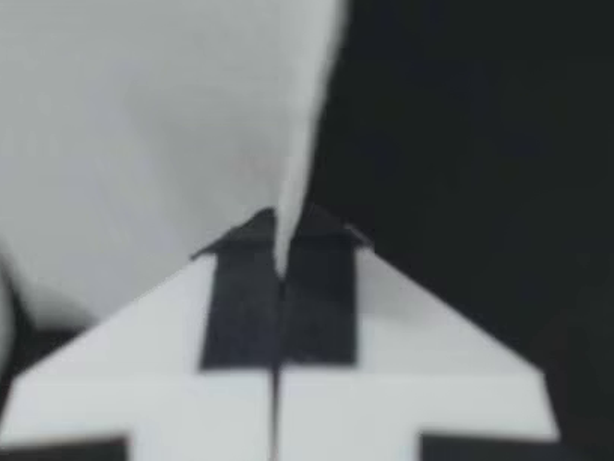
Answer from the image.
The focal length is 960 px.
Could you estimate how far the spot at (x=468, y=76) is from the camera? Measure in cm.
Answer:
37.8 centimetres
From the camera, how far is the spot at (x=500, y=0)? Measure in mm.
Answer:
396 millimetres
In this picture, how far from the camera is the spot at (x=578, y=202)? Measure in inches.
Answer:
13.4 inches
